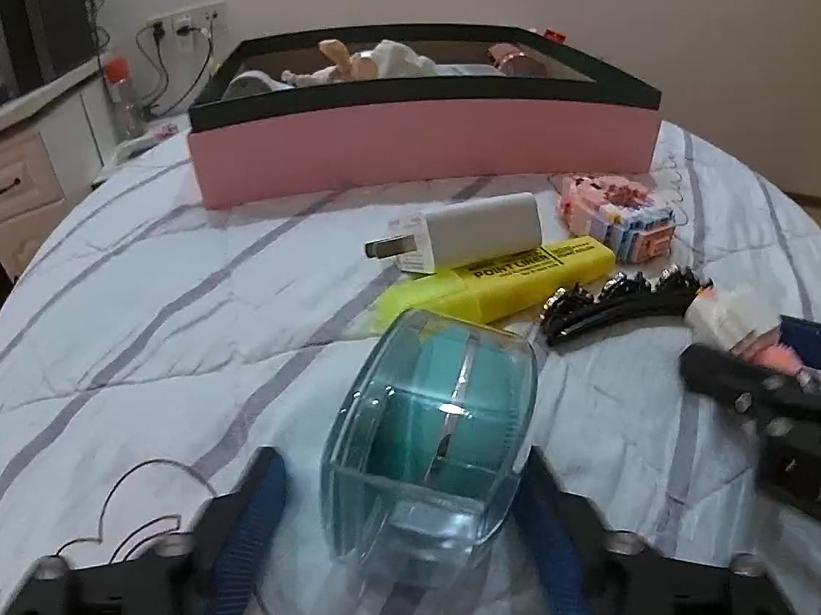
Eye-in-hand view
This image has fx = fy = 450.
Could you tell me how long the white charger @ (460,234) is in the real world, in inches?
2.6 in
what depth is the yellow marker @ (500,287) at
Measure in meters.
0.153 m
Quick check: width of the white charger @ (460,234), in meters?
0.021 m
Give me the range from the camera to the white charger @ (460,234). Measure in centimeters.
15.4 cm
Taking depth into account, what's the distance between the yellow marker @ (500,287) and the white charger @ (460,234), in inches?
0.9 in
